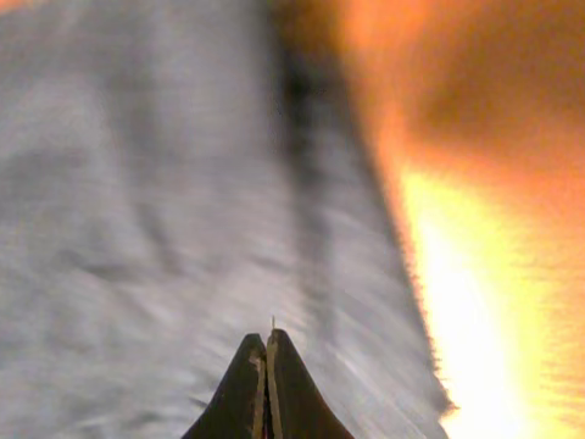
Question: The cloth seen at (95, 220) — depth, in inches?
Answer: Maybe 8.0 in.

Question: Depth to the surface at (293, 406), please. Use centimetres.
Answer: Looks like 6.1 cm.

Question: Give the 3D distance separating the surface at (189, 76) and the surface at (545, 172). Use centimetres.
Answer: Around 14.0 cm.

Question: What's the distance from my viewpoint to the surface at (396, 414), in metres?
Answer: Estimated at 0.173 m.

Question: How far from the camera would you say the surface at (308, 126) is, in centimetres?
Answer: The camera is 15.7 cm from the surface at (308, 126).

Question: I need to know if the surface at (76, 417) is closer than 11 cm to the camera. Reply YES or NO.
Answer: NO

